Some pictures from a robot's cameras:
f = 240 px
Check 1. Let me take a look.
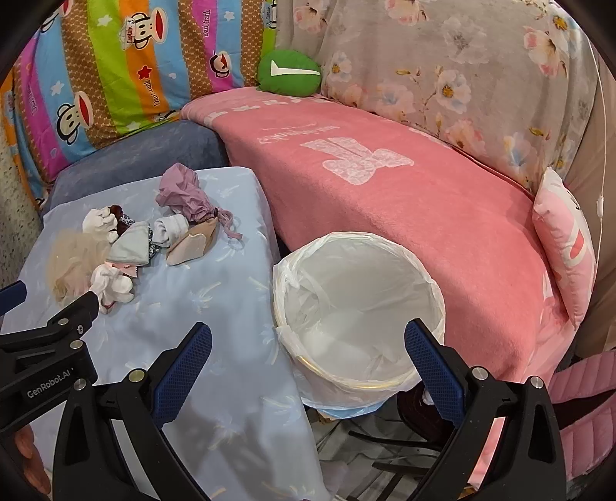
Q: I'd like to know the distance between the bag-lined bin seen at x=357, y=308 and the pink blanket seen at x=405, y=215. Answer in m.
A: around 0.218m
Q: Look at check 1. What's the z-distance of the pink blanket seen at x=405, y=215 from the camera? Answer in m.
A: around 0.405m
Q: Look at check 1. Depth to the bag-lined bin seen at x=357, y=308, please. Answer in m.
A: around 0.498m
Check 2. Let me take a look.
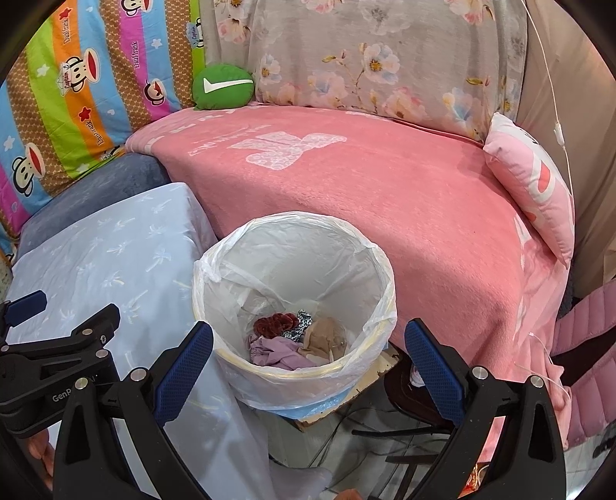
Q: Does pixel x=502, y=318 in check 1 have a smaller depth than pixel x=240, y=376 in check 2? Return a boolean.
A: false
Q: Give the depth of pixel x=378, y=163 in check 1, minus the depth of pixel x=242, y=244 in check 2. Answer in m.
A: 0.197m
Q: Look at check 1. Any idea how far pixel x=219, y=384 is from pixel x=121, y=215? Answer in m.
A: around 0.349m
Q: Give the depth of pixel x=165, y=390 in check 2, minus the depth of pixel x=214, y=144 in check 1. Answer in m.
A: -0.695m
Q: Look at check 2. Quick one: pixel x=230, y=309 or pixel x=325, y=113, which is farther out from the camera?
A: pixel x=325, y=113
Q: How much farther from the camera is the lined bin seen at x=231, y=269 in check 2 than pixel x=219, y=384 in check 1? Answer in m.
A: 0.110m
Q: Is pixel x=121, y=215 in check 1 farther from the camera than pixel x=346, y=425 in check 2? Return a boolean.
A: false
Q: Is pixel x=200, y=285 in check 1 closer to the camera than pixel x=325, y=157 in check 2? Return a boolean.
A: true
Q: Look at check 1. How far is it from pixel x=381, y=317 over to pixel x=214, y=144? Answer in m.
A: around 0.793m
